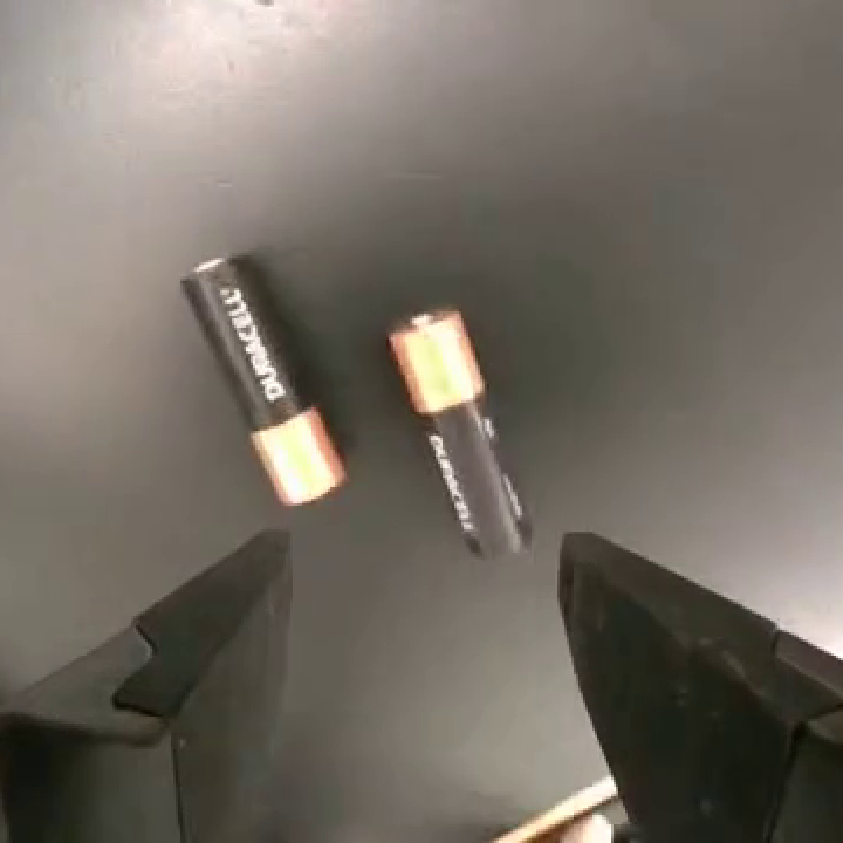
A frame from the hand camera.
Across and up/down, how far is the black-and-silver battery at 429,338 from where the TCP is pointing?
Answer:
0.4 cm to the right / 2.0 cm up
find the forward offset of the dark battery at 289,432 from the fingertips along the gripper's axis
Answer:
5.4 cm
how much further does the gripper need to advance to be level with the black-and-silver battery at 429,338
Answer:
5.3 cm
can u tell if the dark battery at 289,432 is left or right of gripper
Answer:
left
